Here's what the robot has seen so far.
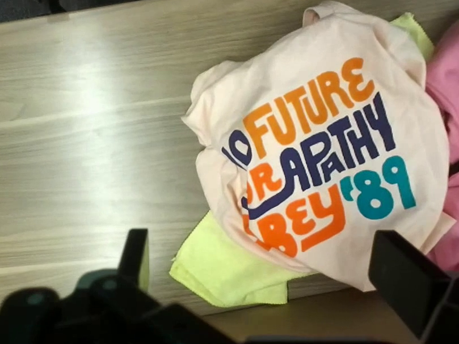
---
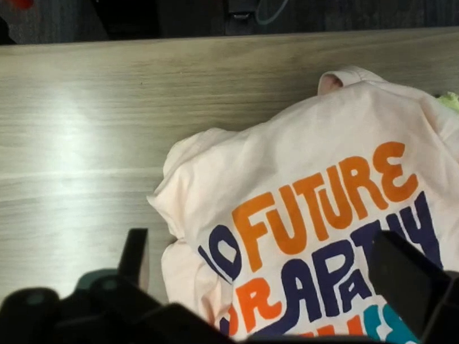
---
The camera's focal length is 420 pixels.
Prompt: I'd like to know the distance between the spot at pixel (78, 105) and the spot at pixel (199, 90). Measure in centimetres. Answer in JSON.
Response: {"estimate_cm": 10.1}

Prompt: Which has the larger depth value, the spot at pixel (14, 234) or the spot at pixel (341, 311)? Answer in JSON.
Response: {"estimate": "spot at pixel (14, 234)"}

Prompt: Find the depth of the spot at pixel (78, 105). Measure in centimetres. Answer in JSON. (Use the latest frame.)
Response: {"estimate_cm": 33.6}

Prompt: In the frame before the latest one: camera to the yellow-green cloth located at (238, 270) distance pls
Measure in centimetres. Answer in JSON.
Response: {"estimate_cm": 47.6}

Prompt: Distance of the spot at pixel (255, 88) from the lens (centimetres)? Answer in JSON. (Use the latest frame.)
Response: {"estimate_cm": 35.1}

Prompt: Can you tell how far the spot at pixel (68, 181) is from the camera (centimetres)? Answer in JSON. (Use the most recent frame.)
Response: {"estimate_cm": 33.3}

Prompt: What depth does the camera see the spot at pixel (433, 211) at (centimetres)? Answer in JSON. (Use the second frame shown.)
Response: {"estimate_cm": 29.3}

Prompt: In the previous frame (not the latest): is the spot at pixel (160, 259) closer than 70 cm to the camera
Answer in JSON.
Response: {"estimate": true}

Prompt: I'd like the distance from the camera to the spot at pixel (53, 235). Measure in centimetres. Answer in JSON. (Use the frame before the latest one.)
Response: {"estimate_cm": 47.4}

